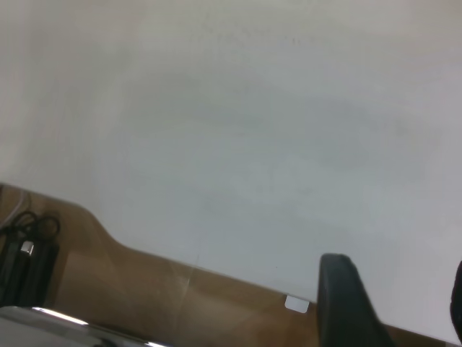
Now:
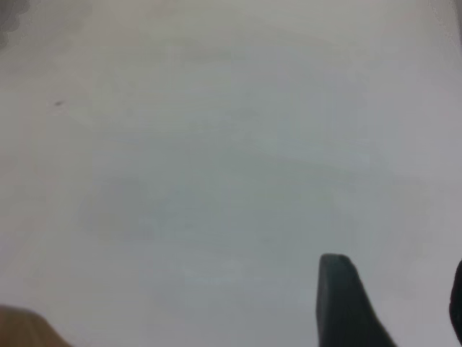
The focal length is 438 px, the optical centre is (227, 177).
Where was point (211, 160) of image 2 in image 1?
[271, 60]
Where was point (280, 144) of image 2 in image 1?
[353, 46]
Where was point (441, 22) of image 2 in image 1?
out of view
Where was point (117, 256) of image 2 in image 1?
[165, 160]
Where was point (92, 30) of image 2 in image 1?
out of view
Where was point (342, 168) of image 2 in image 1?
[423, 80]
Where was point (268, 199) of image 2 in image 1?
[332, 112]
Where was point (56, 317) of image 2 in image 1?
[105, 216]
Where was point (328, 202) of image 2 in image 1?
[400, 119]
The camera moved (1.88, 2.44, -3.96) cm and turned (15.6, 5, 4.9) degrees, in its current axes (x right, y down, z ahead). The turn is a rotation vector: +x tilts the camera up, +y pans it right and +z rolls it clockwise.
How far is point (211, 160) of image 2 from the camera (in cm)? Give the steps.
In image 1: (271, 60)
Lens distortion: small
With the camera's turn undone = (271, 60) rotated by (-15.6, -5, -4.9) degrees = (227, 181)
Shift in y = 181 − 160 = 21 px
Pixels from centre = 181 − 177 = 4 px
Depth = (focal length × move down − pixels from centre × move ahead) ÷ shift = (438 × 2.44 − 4 × (-3.96)) ÷ 21 = (1068.72 − (-15.84)) ÷ 21 = 1084.56 ÷ 21 = 51.6 cm
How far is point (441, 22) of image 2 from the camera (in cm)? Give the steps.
In image 1: out of view, so can't triangulate
Depth ≈ 65.7 cm
